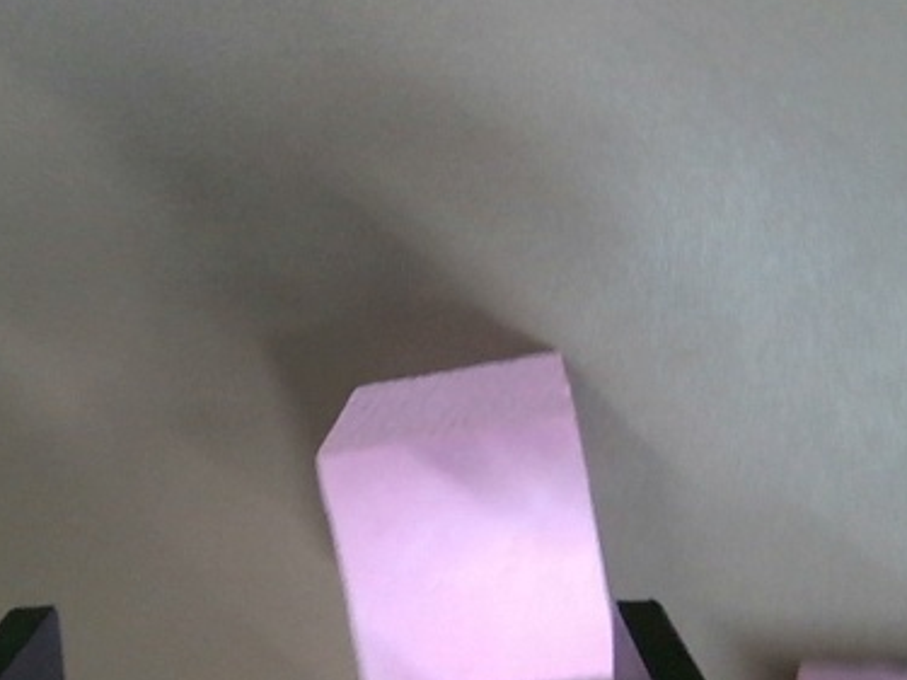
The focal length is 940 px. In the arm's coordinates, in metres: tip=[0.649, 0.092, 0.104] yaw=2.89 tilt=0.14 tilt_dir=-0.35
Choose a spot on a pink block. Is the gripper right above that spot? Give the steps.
Pink block: pixel (458, 526)
Going straight down, the gripper lands at: (383, 515)
Gap right in the picture: about 0.017 m
Gap up in the picture: about -0.002 m
Picture right, in the arm's axes = (cos(yaw), sin(yaw)) = (cos(2.89), sin(2.89)) = (-0.969, 0.249)
Picture up, in the arm's axes = (-sin(yaw), cos(yaw)) = (-0.249, -0.969)
Move = gap right * picture right + gap up * picture up = 0.017 * (-0.969, 0.249) + (-0.002) * (-0.249, -0.969) = (-0.016, 0.006) m
New position = tip + move = (0.649, 0.092) + (-0.016, 0.006) = (0.633, 0.098) m
Length of the move = sqrt((-0.016)^2 + 0.006^2) = 0.017 m
Lined up (within 0.02 m)? 0.017 < 0.02, so yes
